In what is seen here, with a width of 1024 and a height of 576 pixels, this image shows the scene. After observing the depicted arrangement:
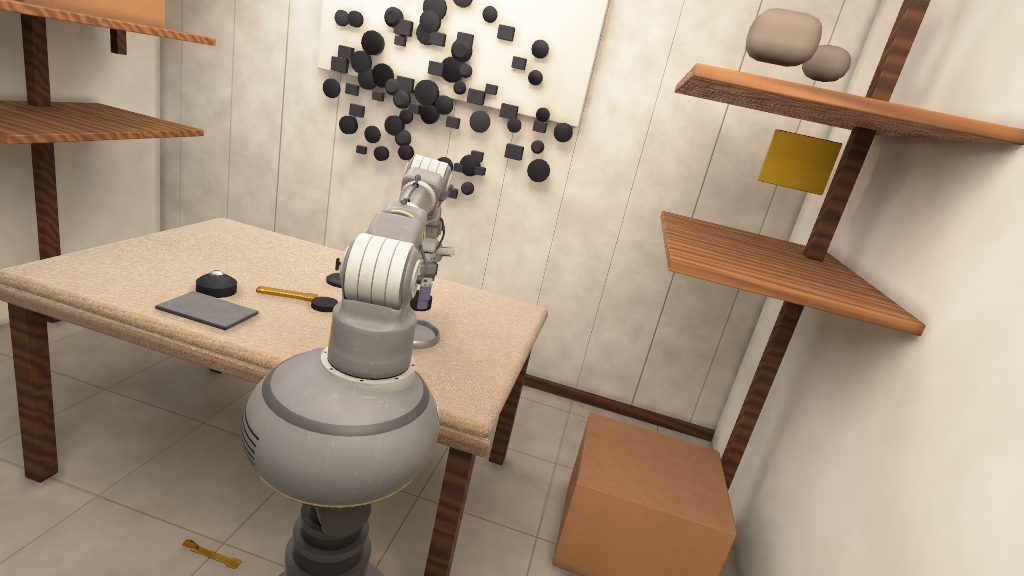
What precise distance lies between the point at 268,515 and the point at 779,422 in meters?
1.793

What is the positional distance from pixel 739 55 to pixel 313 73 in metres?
1.980

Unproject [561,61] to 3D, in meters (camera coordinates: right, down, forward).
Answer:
(0.216, -0.989, 2.442)

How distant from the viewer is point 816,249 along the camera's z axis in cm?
180.1

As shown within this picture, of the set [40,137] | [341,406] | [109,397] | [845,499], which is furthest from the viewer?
[109,397]

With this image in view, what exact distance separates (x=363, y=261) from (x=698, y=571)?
4.948ft

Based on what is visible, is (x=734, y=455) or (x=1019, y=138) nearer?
(x=1019, y=138)

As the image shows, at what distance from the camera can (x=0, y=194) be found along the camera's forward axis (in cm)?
235.7

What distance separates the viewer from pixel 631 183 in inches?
101.46

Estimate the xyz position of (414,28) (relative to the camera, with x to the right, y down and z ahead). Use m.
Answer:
(-0.443, -1.179, 2.541)

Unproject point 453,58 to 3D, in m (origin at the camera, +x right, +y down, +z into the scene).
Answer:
(-0.263, -1.032, 2.515)

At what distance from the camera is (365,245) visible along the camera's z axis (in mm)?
894

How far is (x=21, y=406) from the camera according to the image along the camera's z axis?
1.671 metres

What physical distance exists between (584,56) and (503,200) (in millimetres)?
745

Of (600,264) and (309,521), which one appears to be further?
(600,264)

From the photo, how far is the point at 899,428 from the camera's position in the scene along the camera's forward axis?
4.276 feet

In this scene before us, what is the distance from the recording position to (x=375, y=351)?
0.913 metres

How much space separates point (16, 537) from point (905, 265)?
8.340ft

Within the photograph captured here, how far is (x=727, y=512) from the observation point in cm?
176.3

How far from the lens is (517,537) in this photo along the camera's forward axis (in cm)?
195.6

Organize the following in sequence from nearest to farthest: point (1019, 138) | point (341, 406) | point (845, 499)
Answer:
point (341, 406) → point (1019, 138) → point (845, 499)

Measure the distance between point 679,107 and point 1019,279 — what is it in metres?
1.600
